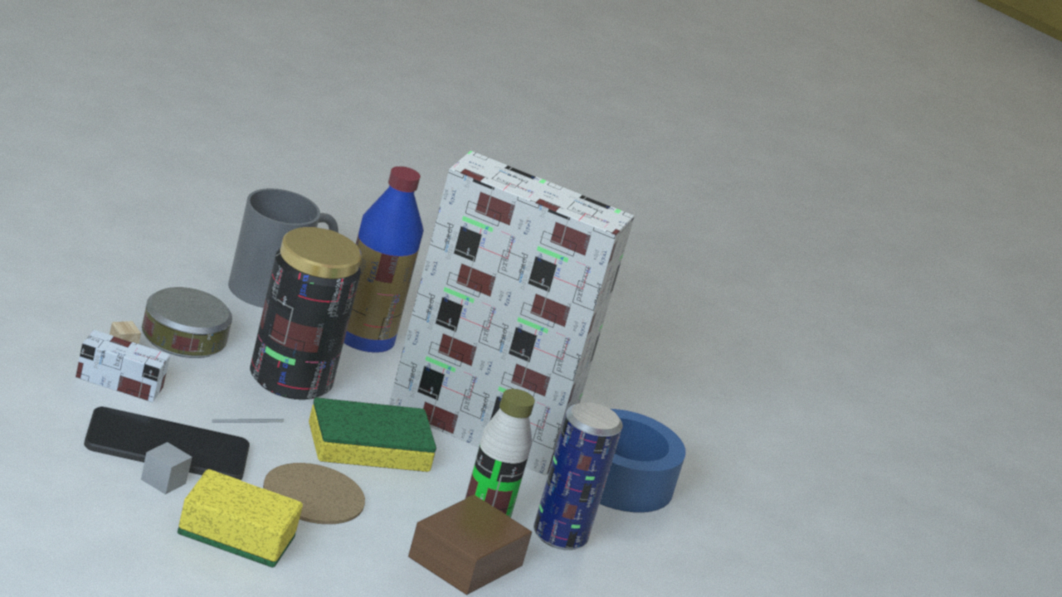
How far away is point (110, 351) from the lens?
111.51 inches

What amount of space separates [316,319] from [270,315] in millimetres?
49

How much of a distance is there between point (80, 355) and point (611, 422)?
0.508 metres

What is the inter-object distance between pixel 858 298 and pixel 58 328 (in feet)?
3.147

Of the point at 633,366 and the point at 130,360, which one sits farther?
the point at 633,366

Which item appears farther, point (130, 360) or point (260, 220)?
point (260, 220)

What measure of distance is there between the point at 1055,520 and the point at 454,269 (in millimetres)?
691

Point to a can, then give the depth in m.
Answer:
(577, 476), 2.751 m

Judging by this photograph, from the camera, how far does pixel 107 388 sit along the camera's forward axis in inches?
112.08

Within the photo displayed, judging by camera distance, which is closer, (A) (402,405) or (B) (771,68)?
(A) (402,405)

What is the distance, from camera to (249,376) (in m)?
2.929

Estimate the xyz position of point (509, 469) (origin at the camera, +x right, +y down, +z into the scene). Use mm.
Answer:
(-20, 156, 2747)

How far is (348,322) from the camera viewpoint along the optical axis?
3020 mm

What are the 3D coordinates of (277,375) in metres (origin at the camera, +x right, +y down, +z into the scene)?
(-0.243, 0.074, 2.895)

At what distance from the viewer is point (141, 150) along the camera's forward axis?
329.5 centimetres

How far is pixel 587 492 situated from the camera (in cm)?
276.1

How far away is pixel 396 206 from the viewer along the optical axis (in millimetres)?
2966

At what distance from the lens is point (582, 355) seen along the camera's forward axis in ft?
9.325
